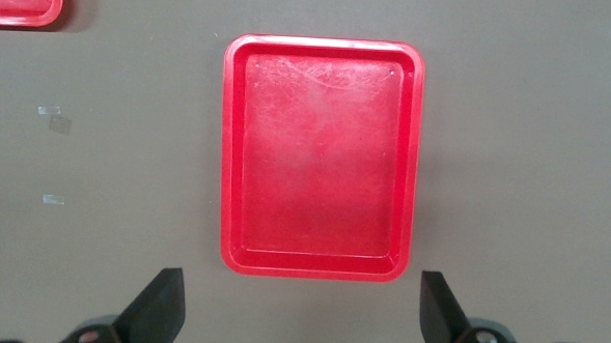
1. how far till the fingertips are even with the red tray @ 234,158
0.392 m.
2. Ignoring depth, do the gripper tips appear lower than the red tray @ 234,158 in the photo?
Yes.
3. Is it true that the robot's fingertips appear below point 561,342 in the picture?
No.
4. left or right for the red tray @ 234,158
Left!
